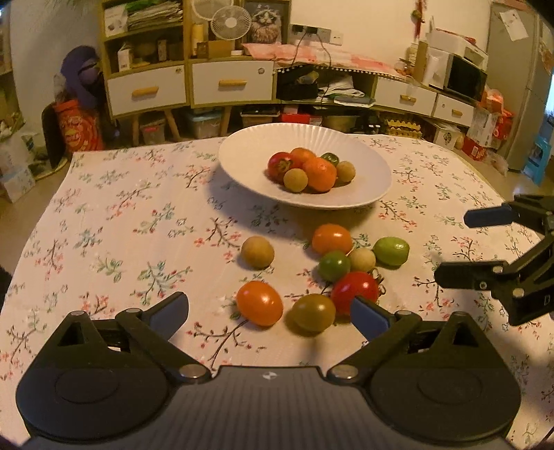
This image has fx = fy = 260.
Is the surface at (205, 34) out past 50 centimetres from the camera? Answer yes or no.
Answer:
yes
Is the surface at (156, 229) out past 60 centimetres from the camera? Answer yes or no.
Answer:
no
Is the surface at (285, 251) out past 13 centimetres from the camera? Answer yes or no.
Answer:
yes
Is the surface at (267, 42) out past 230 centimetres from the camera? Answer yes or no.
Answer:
no
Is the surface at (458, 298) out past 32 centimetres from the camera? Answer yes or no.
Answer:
no
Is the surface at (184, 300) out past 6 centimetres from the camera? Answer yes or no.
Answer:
yes
